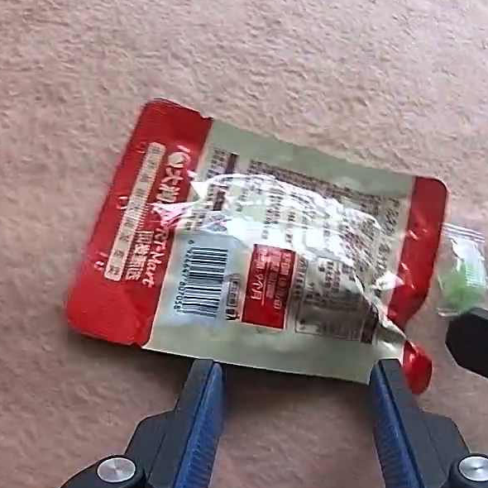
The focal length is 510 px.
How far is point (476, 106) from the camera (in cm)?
22.9
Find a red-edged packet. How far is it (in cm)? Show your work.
Location: (234, 246)
Edge pixels: (101, 210), (421, 302)
Apparent size = √((421 - 101)² + (302 - 210)²) = 333 px
Real size ≈ 9.5 cm
Depth = focal length × real size / apparent size = 510 × 9.5 / 333 = 14.5 cm
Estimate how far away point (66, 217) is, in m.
0.132
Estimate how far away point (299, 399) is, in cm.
13.2
